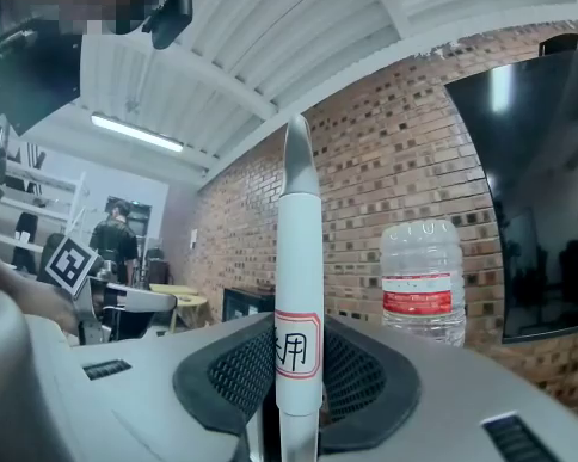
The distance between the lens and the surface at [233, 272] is 1.86m.
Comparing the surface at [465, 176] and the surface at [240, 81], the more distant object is the surface at [240, 81].
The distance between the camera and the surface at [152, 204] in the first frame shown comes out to 3.96m.
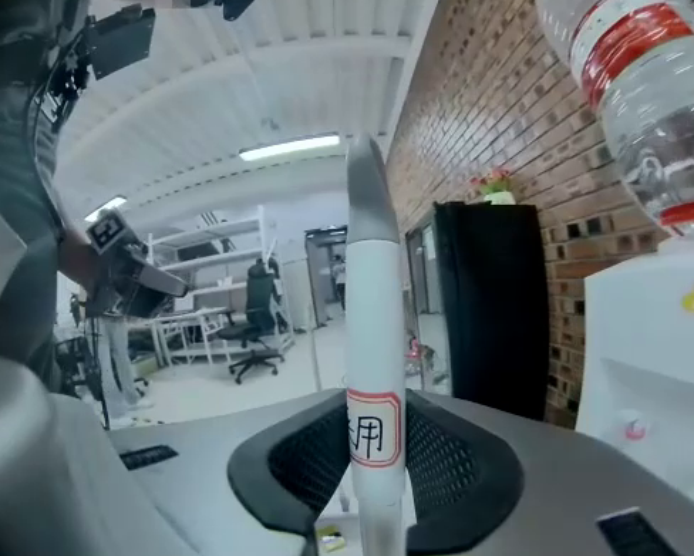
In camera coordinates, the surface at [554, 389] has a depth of 0.57m.
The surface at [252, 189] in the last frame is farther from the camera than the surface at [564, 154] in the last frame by 3.17m.
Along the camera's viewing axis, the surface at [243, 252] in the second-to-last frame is 1.78m out.
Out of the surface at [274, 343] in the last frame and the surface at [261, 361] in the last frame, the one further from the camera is the surface at [274, 343] in the last frame.
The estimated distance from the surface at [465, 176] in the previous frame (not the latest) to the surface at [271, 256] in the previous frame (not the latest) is 1.35m.
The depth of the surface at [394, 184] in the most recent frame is 2.77m.
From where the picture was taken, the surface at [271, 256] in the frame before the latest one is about 1.45m away.
